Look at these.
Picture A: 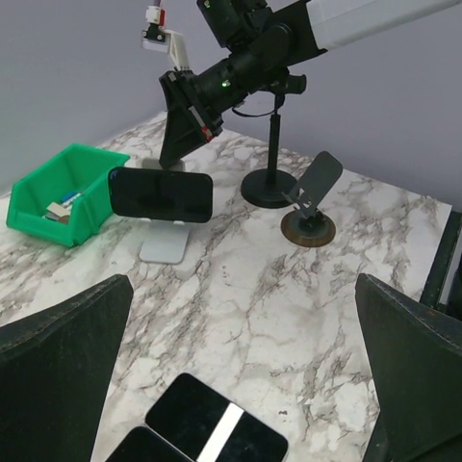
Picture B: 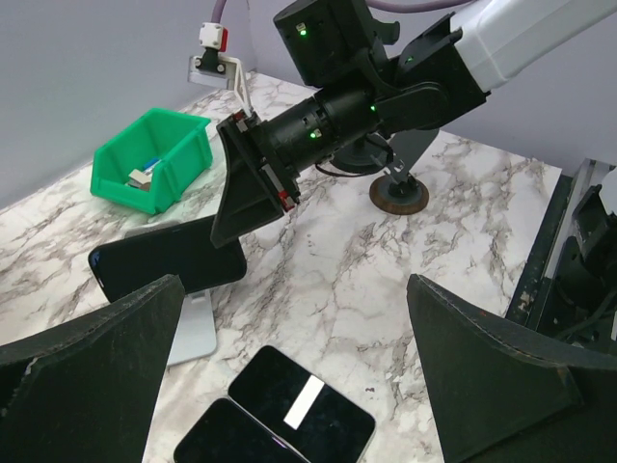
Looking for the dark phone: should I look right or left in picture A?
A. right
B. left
B
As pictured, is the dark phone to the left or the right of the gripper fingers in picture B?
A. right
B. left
B
